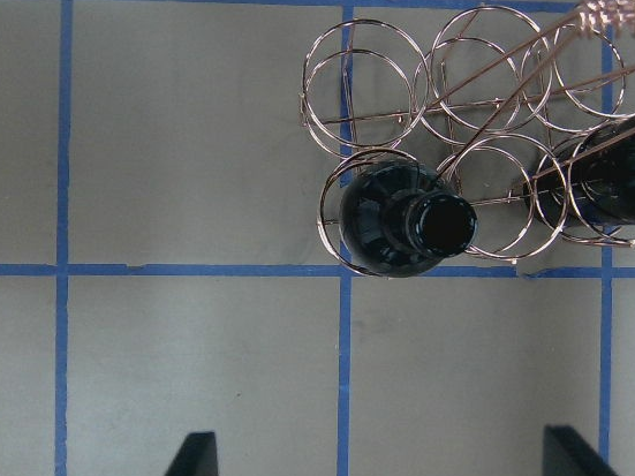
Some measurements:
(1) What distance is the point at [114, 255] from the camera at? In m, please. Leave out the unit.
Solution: 0.468
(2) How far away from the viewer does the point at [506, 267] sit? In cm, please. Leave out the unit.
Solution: 47.0
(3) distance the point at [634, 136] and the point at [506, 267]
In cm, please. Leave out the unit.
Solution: 18.1
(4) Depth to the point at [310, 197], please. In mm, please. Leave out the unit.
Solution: 470
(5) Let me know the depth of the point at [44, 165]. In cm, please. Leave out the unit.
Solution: 46.7
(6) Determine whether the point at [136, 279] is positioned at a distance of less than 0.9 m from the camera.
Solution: Yes.
